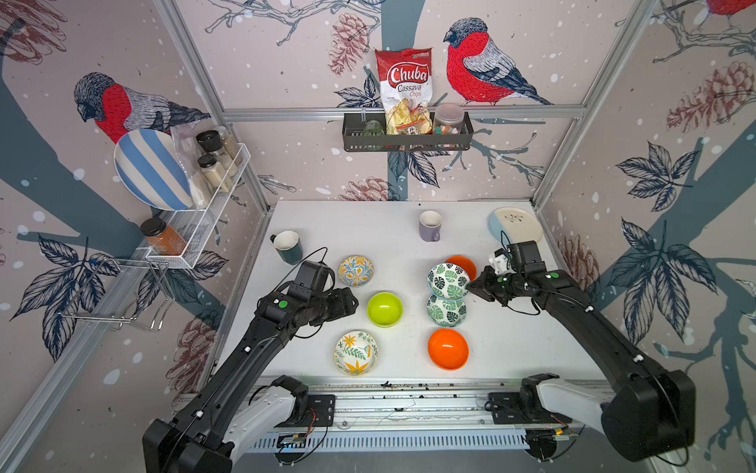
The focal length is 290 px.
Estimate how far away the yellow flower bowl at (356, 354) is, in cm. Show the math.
Opposite edges: (336, 344), (375, 363)
True size ~ 12.1 cm
Size in the image = sqrt((375 - 336)**2 + (363 - 344)**2) = 43 px
Depth = focal length * true size / size in the image = 290 * 12.1 / 43 = 81.6 cm
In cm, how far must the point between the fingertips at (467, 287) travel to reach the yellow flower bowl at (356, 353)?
37.1
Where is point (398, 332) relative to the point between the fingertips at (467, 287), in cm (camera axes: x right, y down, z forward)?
-19.3, 15.0, 6.8
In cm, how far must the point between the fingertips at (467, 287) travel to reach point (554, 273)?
26.3
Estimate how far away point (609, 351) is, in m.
0.448
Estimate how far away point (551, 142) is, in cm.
108.8
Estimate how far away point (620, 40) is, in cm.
78.9
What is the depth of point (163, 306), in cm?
65.1
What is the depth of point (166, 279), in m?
0.748
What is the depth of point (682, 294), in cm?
66.7
